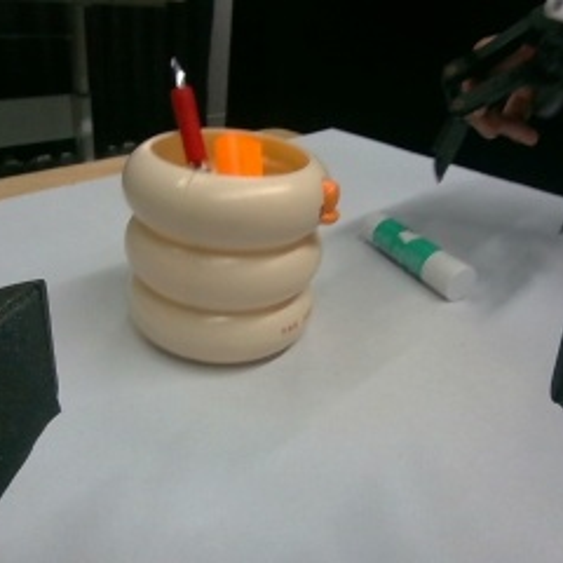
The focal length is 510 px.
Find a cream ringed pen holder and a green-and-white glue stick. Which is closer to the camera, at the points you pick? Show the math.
Cream ringed pen holder: pixel (224, 242), depth ≈ 22.4 cm
Green-and-white glue stick: pixel (409, 249), depth ≈ 36.1 cm
Depths: 22.4 < 36.1
Closer to the camera: cream ringed pen holder
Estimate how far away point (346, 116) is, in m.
1.254
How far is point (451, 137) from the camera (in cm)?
33.9
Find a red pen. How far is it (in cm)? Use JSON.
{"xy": [184, 102], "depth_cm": 26.2}
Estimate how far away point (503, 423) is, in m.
0.248
